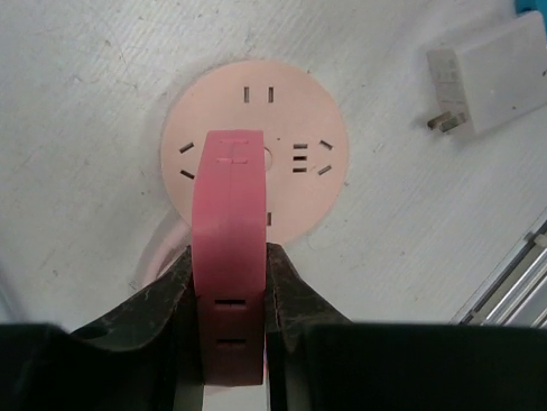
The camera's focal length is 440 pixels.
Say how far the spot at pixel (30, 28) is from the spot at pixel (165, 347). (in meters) 0.217 m
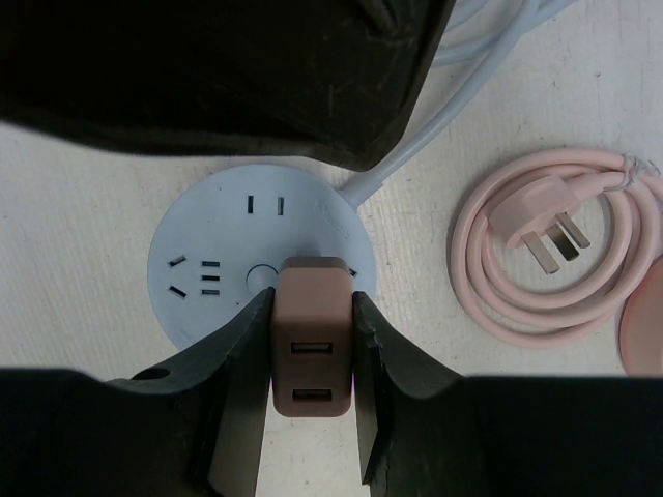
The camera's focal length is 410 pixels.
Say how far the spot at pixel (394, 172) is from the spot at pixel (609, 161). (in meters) 0.099 m
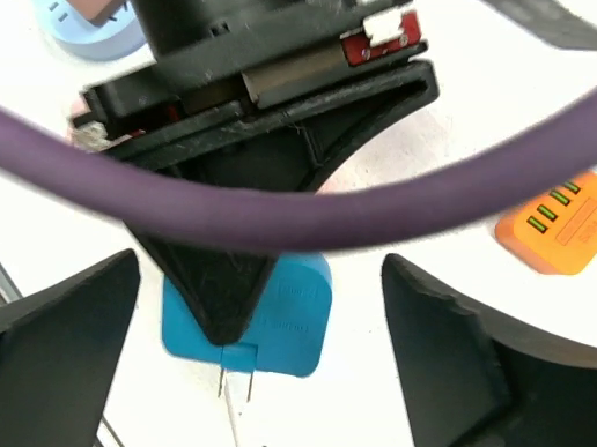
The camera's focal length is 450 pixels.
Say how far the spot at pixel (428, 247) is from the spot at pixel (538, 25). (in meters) 0.207 m
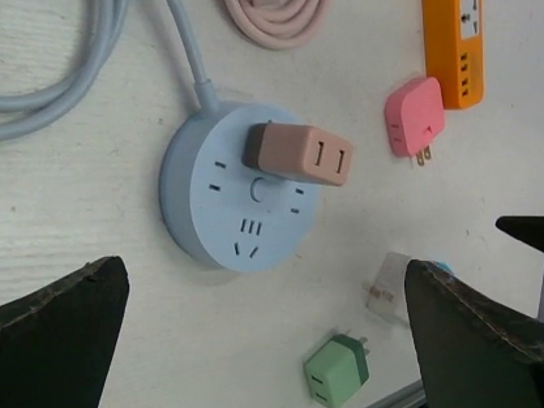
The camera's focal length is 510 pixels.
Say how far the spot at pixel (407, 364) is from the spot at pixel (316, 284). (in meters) 0.185 m
